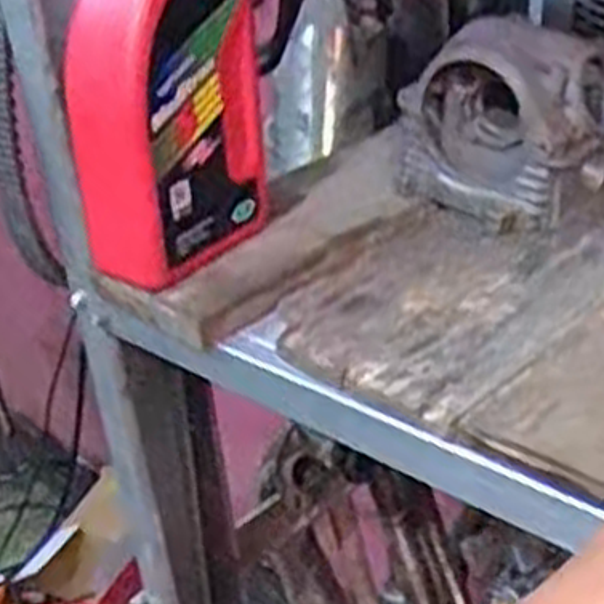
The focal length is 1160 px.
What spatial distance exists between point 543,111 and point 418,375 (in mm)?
193

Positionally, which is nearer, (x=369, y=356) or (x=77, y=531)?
(x=369, y=356)

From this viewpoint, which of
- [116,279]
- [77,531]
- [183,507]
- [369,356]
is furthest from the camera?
[77,531]

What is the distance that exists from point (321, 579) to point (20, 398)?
1348mm

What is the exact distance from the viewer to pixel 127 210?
2.140 feet

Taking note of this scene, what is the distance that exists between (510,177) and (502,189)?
1.1 centimetres

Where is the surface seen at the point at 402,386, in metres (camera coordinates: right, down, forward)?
(0.052, 0.044, 0.593)

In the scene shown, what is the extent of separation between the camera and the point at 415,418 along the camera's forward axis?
579mm

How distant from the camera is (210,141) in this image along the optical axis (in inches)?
25.98

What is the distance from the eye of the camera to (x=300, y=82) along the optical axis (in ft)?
3.308

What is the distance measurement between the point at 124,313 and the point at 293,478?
0.321 metres

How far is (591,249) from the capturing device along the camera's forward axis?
70.8 centimetres

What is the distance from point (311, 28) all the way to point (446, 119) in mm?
281

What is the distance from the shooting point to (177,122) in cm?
63.5

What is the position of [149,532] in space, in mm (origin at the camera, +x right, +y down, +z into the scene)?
(-111, 169, 836)

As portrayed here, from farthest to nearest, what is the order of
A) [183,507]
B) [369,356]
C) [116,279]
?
[183,507] > [116,279] > [369,356]

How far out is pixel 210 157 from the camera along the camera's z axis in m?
0.664

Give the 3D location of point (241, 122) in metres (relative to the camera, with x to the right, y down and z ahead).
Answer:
(-0.035, -0.102, 0.673)

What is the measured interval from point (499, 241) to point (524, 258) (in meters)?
0.026

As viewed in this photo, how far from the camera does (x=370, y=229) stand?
0.731 metres

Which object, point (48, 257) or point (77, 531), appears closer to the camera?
point (48, 257)

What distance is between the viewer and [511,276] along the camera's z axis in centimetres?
68.3
